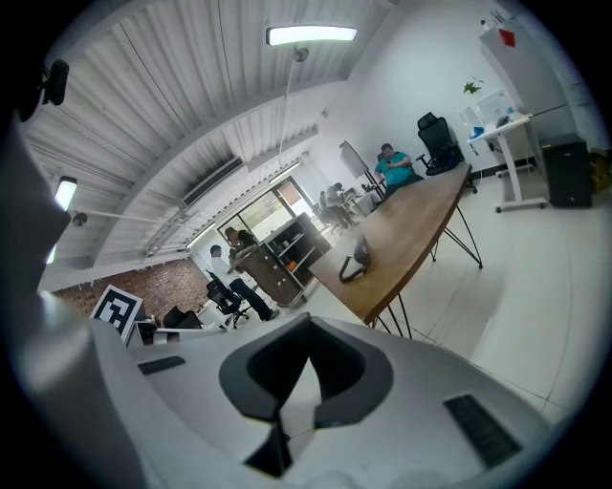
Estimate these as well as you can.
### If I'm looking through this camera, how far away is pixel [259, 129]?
6.9ft

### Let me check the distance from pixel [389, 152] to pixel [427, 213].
6.7ft

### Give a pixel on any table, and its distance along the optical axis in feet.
[417, 224], 1.4ft

